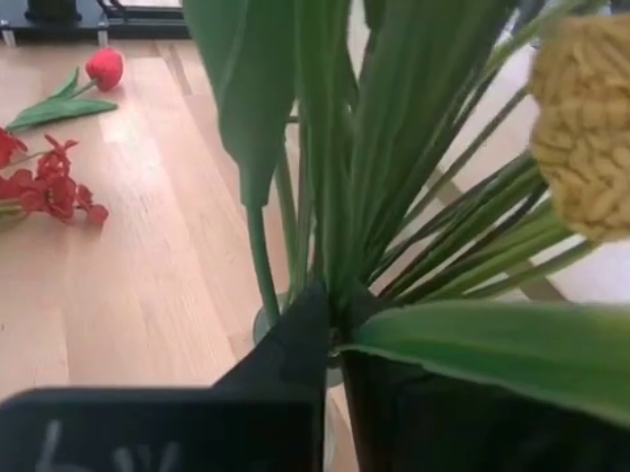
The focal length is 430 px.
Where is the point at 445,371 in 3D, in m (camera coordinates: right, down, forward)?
(0.019, 0.020, 0.064)

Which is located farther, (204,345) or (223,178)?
(223,178)

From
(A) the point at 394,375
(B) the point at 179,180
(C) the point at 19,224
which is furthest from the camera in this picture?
(B) the point at 179,180

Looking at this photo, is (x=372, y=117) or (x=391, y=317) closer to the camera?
(x=391, y=317)

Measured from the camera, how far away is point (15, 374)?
0.749ft

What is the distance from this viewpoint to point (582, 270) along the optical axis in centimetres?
39.6

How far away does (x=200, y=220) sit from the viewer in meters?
0.346

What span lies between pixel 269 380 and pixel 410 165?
0.075 meters

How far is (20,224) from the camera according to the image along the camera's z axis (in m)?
0.302

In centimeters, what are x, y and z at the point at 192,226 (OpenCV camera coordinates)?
(-10.0, -0.8, 34.1)

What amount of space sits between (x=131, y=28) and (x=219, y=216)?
37.1 cm

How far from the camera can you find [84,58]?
50.1 cm

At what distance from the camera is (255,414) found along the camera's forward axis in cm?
3.3

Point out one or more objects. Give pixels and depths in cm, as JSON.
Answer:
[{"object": "red tulip", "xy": [104, 68], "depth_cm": 44.5}]

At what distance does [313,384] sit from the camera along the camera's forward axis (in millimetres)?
60

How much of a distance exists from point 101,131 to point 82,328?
0.750ft

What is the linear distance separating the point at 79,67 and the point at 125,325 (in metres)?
0.370

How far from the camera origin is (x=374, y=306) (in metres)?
0.090
